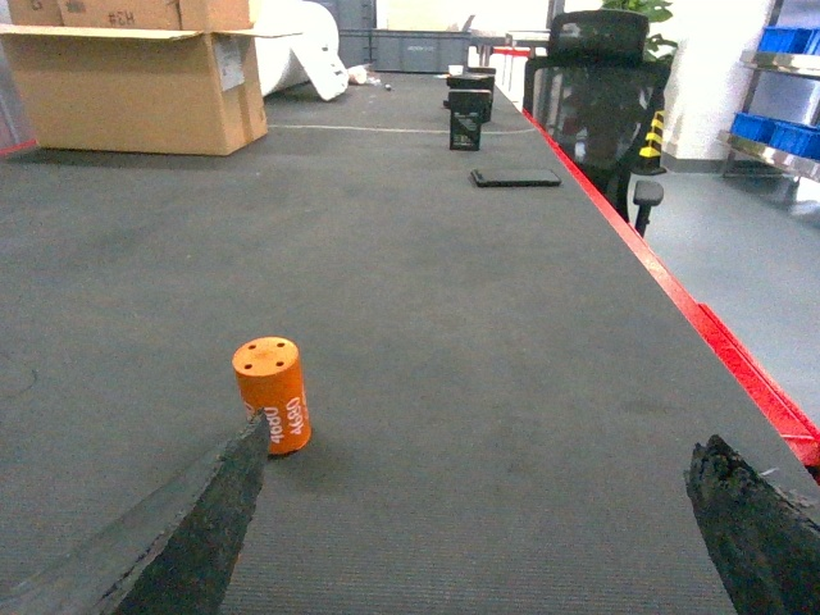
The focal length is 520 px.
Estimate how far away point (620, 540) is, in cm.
32.8
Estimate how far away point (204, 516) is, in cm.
7.8
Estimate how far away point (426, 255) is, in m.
0.709
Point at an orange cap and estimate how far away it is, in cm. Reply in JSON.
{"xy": [273, 395], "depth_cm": 34.9}
